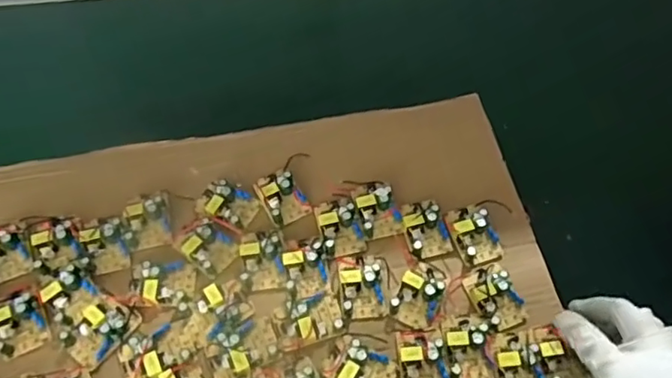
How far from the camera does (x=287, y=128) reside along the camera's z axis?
53.5cm

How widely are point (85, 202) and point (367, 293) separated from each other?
270 millimetres

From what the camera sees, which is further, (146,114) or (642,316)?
(146,114)

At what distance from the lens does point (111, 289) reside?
0.463m

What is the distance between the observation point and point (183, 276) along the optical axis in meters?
0.458

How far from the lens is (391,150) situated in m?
0.533

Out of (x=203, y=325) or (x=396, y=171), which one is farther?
(x=396, y=171)

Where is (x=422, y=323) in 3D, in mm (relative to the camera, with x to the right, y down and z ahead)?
(67, 105, 436)

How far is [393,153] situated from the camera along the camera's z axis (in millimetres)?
533

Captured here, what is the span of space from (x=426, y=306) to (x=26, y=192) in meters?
0.370

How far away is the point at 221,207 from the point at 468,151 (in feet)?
0.759

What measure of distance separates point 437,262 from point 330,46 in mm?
516

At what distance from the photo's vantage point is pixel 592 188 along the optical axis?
0.732m

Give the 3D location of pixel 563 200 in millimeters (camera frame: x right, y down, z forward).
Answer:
(313, 15, 766)

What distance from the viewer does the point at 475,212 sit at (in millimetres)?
476

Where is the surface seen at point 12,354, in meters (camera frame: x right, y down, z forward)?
(-0.240, 0.123, 0.427)

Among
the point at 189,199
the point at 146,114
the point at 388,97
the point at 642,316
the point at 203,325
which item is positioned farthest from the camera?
the point at 146,114

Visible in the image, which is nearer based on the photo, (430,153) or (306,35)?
(430,153)

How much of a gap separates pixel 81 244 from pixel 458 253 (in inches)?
12.09

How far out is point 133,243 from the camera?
47.2cm

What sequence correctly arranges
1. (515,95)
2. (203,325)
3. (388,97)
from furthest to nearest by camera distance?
(388,97) → (515,95) → (203,325)

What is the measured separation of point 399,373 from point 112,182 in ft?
1.015

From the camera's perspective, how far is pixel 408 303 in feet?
1.457
